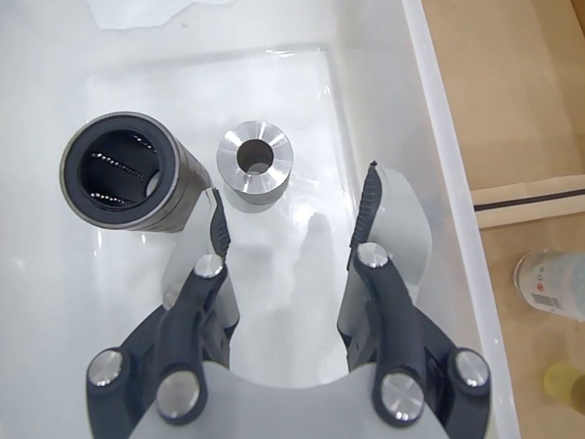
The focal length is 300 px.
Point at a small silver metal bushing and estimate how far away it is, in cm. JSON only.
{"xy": [254, 163], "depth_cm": 16.2}
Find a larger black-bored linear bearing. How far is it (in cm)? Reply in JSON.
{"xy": [123, 181], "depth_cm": 14.9}
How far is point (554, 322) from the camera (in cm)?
19.7
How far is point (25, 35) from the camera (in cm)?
15.0
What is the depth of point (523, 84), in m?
0.220
